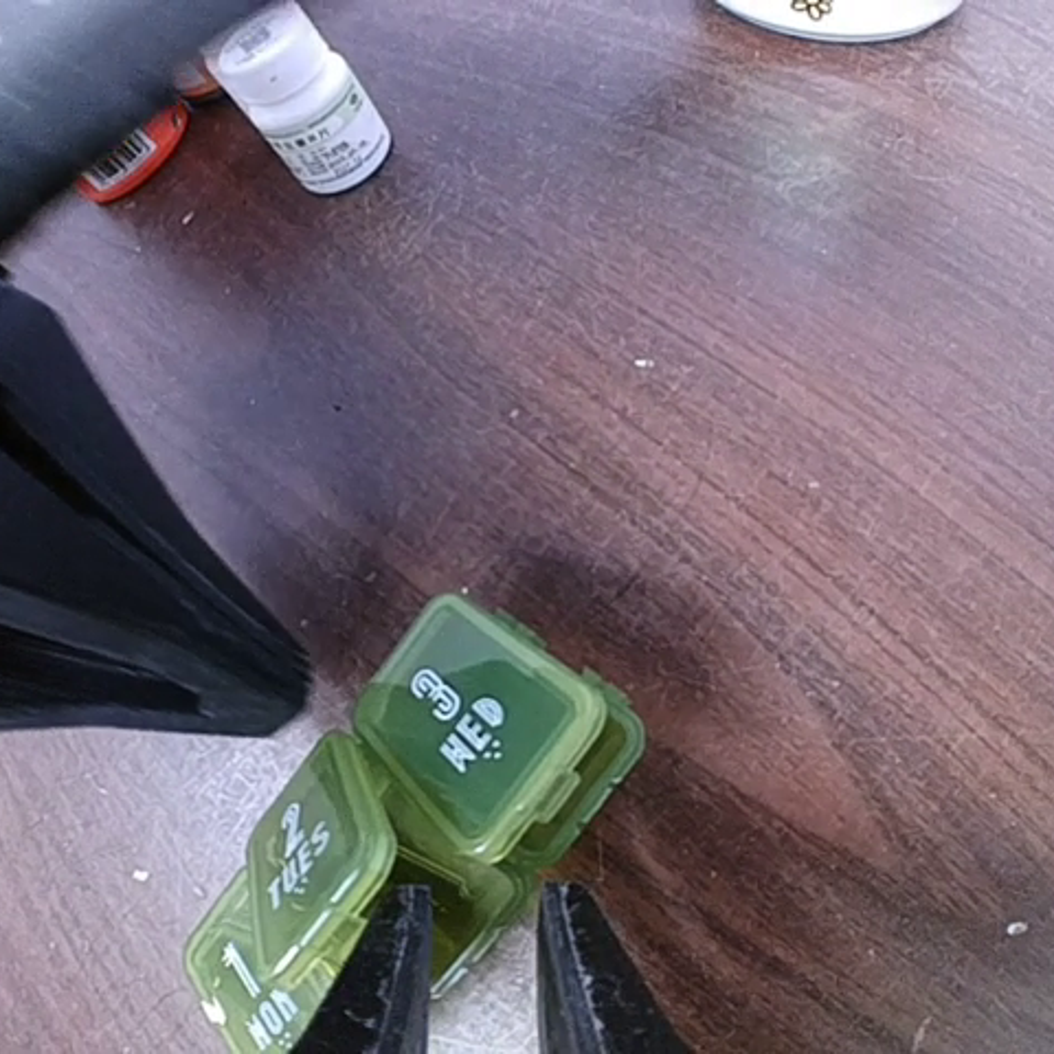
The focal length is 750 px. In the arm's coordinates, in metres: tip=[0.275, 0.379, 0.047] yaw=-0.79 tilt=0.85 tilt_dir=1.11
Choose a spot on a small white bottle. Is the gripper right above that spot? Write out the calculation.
Small white bottle: at (299, 93)
Where the gripper would land: (493, 916)
Offset right in the picture ≈ -0.041 m
Offset up in the picture ≈ 0.177 m
Picture right, in the arm's axes = (cos(yaw), sin(yaw)) = (cos(-0.79), sin(-0.79)) = (0.704, -0.710)
Picture up, in the arm's axes = (-sin(yaw), cos(yaw)) = (0.710, 0.704)
Move = offset right * picture right + offset up * picture up = -0.041 * (0.704, -0.710) + 0.177 * (0.710, 0.704) = (0.097, 0.154) m
Goal = tip + move = (0.275, 0.379) + (0.097, 0.154) = (0.372, 0.533) m
Distance to move = sqrt(0.097^2 + 0.154^2) = 0.182 m
Lined up (within 0.02 m)? 0.182 >= 0.02, so no
